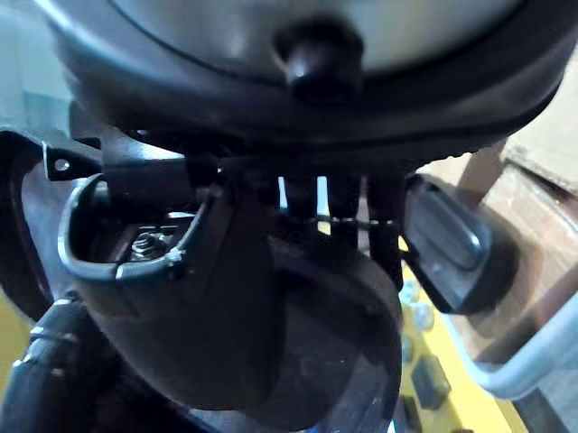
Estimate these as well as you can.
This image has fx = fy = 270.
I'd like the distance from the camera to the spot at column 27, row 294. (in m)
0.147 metres
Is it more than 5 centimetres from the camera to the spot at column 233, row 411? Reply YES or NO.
YES
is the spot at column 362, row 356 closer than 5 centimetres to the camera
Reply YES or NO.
NO
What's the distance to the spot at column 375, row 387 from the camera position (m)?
0.095 metres
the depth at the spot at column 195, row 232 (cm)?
6.0 centimetres
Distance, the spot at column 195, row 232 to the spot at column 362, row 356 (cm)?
7.3 centimetres
